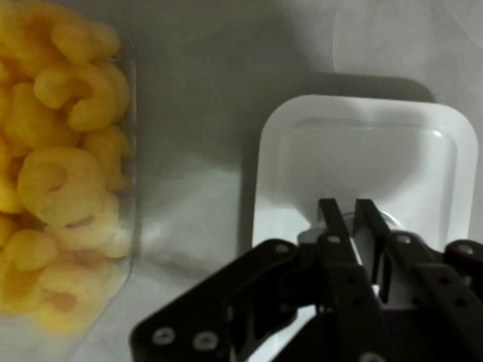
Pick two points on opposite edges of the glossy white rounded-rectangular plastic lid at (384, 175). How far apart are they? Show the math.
Actual size ≈ 12.2 cm
Edges: (258, 168), (474, 181)
Size in the image = √((474 - 258)² + (181 - 168)²) = 216 px
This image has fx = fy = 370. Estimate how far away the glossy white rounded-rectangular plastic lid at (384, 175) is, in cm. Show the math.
Depth = focal length × actual size / size in the image = 370 × 12.2 / 216 = 20.9 cm
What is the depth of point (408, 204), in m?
0.21
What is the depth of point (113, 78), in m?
0.18
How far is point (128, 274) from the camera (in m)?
0.22
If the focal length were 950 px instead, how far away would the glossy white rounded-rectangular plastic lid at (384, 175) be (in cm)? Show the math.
Depth = focal length × actual size / size in the image = 950 × 12.2 / 216 = 53.7 cm
